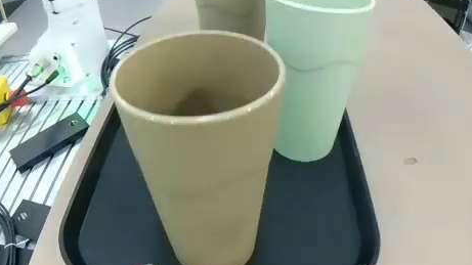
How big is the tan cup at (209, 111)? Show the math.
Physical size ≈ 13.7 cm
Edges: (178, 34), (257, 229)
Size in pixels = √((257 − 178)² + (229 − 34)²) = 210 px
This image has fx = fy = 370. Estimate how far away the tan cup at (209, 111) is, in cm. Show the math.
Depth = focal length × physical size ÷ size in pixels = 370 × 13.7 ÷ 210 = 24.1 cm
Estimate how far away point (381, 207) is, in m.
0.32
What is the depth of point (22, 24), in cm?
292.6
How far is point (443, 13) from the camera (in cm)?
246.3
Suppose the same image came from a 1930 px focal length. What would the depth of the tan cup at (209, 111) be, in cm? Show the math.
Depth = focal length × physical size ÷ size in pixels = 1930 × 13.7 ÷ 210 = 125.9 cm
